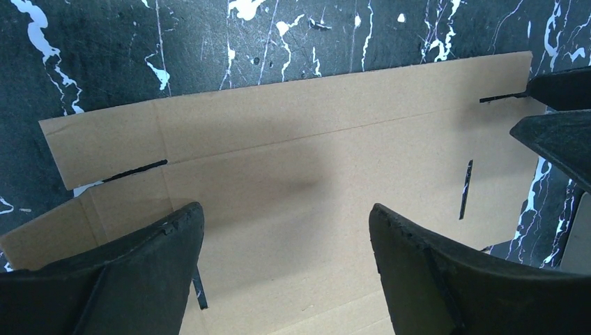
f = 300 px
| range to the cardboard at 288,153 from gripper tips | 0.028 metres |
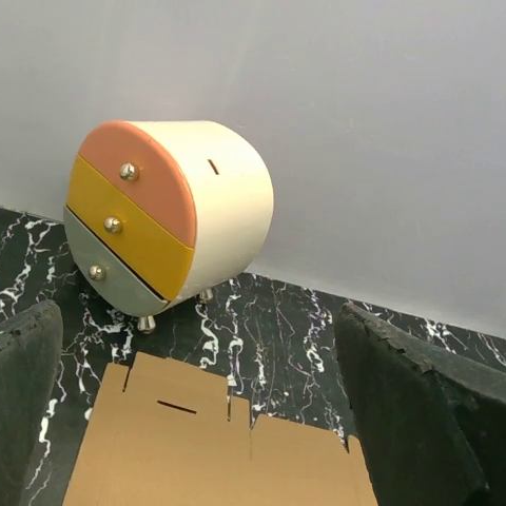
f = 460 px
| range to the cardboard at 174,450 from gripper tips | 0.402 metres |
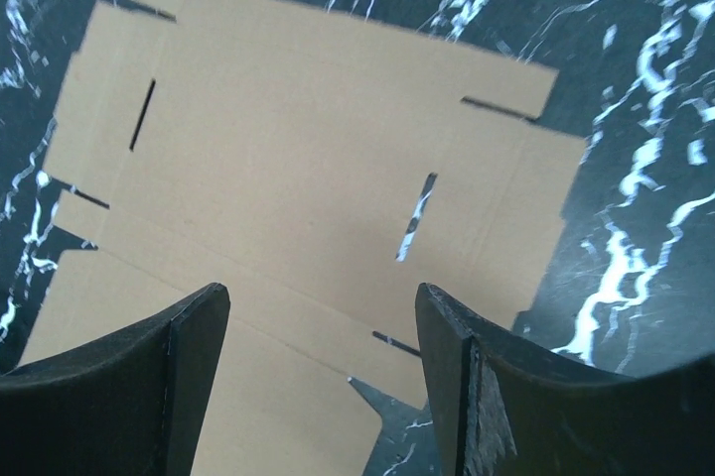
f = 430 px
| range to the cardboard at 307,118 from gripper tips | 0.138 metres |
